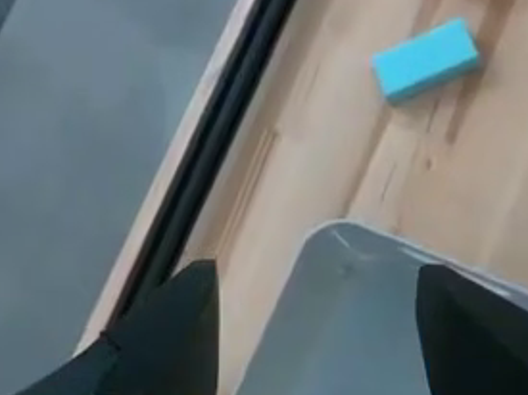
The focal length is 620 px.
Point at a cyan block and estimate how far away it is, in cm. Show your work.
Pixel: (432, 58)
Edge pixels: (379, 81), (473, 41)
Apparent span = sqrt((473 - 379)^2 + (81 - 41)^2) = 102 px
Physical span: about 6.0 cm
Distance from the camera = focal length * physical span / apparent span = 620 * 6.0 / 102 = 36.5 cm
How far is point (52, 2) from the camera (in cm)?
172.4
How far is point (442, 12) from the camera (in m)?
0.401
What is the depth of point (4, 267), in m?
1.566
